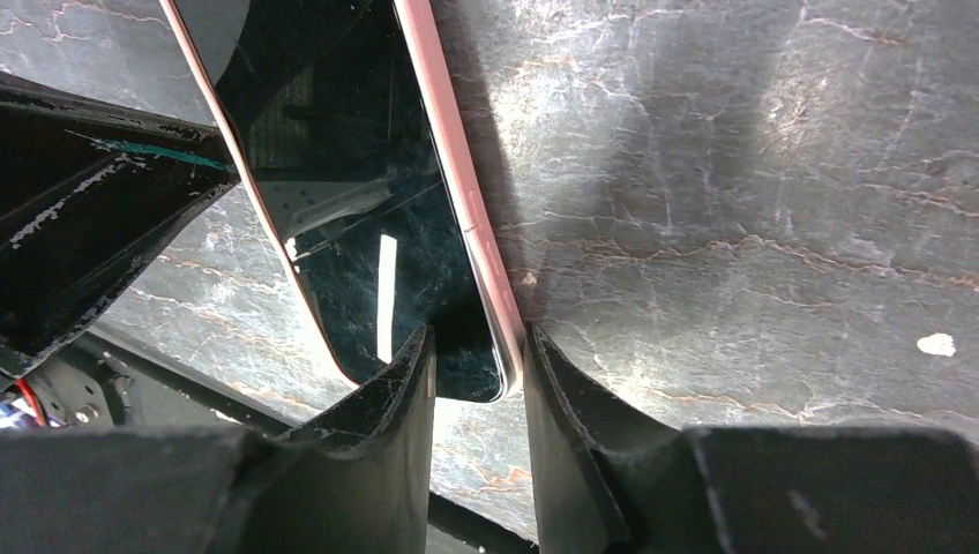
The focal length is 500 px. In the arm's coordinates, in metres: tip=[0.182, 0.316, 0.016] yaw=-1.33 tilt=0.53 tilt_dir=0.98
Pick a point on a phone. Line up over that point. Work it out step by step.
Phone: at (321, 74)
Where the gripper would land: (480, 336)
Offset right in the image ~ -0.044 m
Offset up in the image ~ 0.072 m
Image right, in the arm's axes = (cos(yaw), sin(yaw)) = (cos(-1.33), sin(-1.33)) = (0.238, -0.971)
Image up, in the arm's axes = (-sin(yaw), cos(yaw)) = (0.971, 0.238)
Move = offset right * image right + offset up * image up = -0.044 * (0.238, -0.971) + 0.072 * (0.971, 0.238) = (0.059, 0.060) m
Goal = tip + move = (0.182, 0.316) + (0.059, 0.060) = (0.241, 0.376) m
Distance to move = sqrt(0.059**2 + 0.060**2) = 0.084 m
Lined up to begin with (within 0.02 m)? 0.084 >= 0.02, so no
